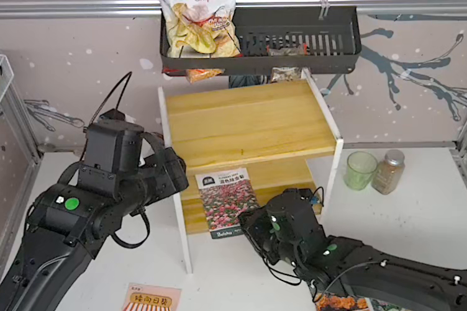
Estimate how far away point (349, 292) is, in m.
0.640
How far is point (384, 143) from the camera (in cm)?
128.4
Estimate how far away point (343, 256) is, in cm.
64.7
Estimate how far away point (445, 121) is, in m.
1.241
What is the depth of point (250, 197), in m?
0.916
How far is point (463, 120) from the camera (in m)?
1.233
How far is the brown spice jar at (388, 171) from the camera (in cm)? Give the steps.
Endpoints: (378, 192), (399, 150)
Physical size ≈ 11.4 cm
Size in the image = √((399 - 378)² + (192 - 150)²) = 47 px
Focal length ≈ 450 px
Distance from the camera = focal length × physical size / size in the image = 450 × 11.4 / 47 = 109.1 cm
